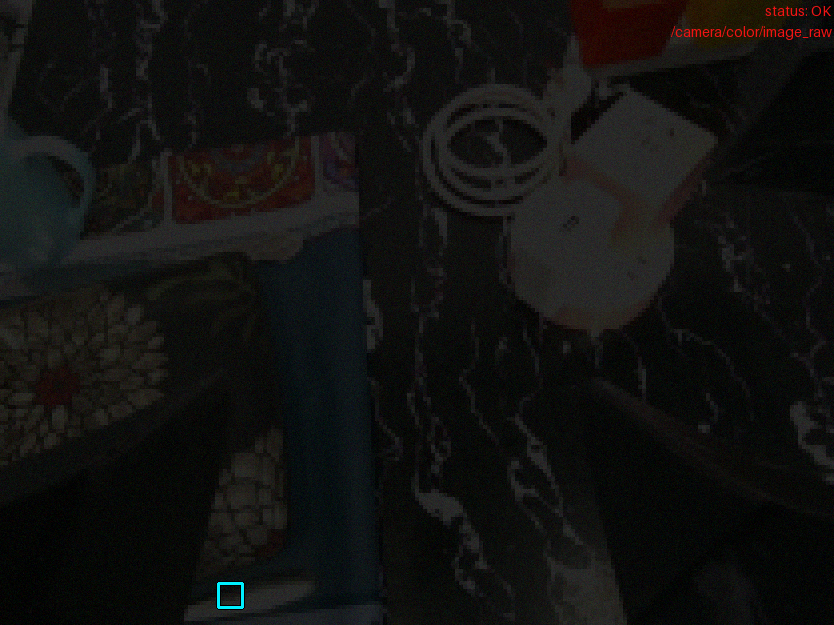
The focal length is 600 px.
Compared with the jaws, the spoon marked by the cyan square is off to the left.
